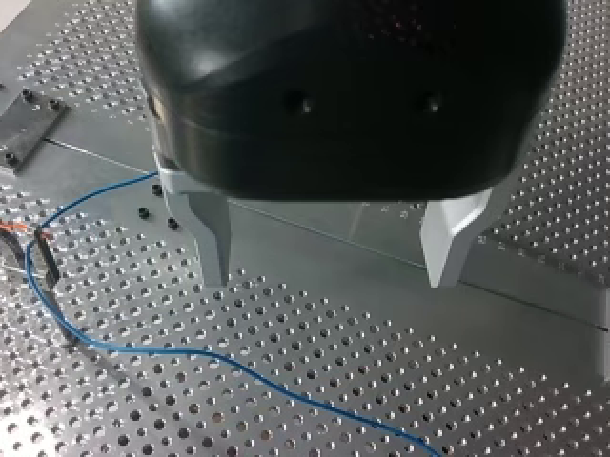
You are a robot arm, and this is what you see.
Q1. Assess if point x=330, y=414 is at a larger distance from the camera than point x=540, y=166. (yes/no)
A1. no

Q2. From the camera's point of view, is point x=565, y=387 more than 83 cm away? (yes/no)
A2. no

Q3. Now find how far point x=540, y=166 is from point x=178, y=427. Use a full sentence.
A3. A straight line from point x=178, y=427 to point x=540, y=166 would be 46.9 cm long.

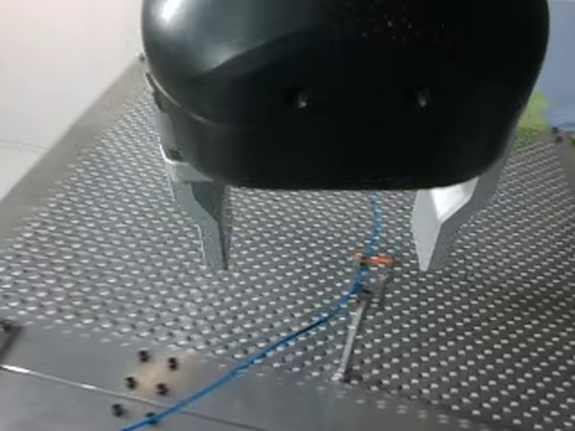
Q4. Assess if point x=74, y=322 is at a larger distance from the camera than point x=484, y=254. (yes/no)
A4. no

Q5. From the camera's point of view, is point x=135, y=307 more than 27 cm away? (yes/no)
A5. yes

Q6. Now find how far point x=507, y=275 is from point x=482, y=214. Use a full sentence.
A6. A straight line from point x=482, y=214 to point x=507, y=275 would be 12.4 cm long.

